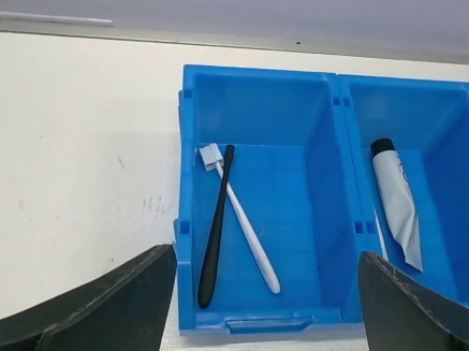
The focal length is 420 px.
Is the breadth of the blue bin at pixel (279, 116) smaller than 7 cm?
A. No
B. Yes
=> A
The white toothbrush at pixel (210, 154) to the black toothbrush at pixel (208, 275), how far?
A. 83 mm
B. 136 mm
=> B
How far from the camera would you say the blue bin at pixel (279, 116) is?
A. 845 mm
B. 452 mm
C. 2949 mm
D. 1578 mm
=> B
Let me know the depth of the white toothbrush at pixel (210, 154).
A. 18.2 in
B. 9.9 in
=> A
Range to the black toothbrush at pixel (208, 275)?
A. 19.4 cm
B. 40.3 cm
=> B
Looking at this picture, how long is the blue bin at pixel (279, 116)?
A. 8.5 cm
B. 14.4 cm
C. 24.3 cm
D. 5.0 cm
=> C
